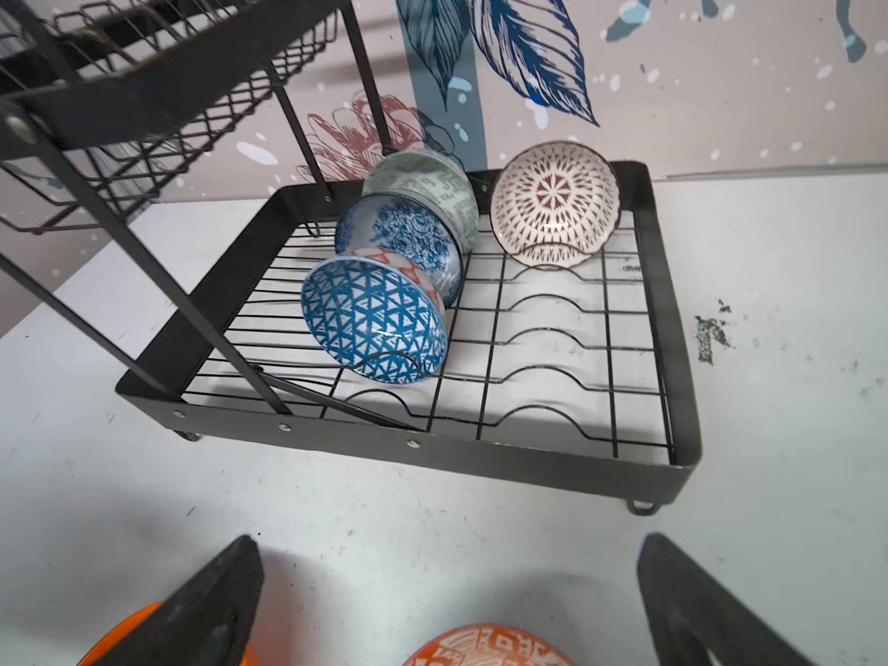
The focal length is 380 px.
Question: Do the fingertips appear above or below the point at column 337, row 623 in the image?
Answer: above

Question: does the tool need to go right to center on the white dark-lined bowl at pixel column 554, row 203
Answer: yes

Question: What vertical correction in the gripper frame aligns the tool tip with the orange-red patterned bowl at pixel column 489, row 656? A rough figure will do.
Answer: down 113 mm

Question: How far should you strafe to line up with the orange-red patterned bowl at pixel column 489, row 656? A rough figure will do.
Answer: right 19 mm

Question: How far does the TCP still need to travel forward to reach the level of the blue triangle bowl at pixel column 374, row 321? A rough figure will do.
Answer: ~221 mm

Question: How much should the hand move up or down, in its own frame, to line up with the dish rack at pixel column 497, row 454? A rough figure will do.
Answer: down 69 mm

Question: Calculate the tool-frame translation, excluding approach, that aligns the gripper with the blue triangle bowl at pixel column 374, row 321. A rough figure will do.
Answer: left 59 mm; down 43 mm

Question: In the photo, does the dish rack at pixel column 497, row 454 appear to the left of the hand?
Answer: no

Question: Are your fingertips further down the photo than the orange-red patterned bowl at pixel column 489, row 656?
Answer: no

